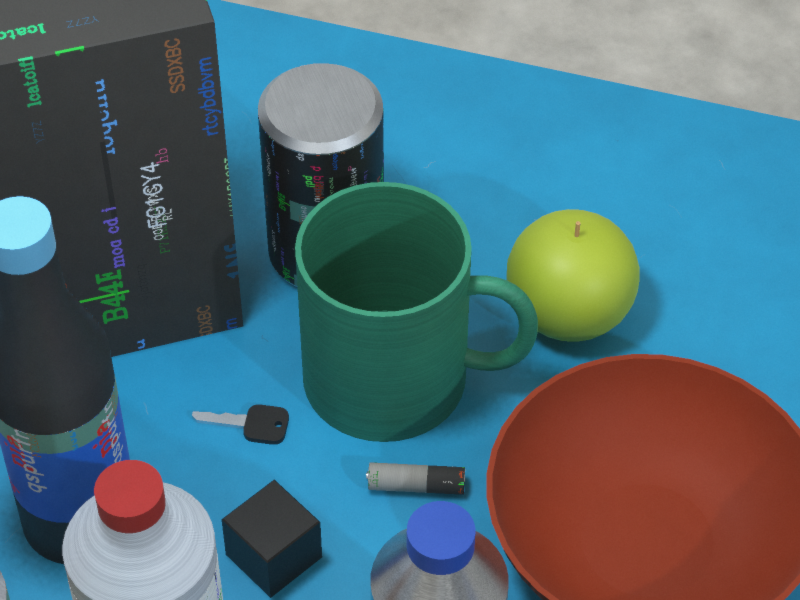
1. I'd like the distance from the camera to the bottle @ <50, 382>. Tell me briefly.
It's roughly 93.7 cm from the lens.
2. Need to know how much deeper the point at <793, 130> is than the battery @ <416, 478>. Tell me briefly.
17.2 cm more distance.
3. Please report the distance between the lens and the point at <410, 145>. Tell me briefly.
123.2 cm or so.
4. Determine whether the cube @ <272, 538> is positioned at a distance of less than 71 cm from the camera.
No
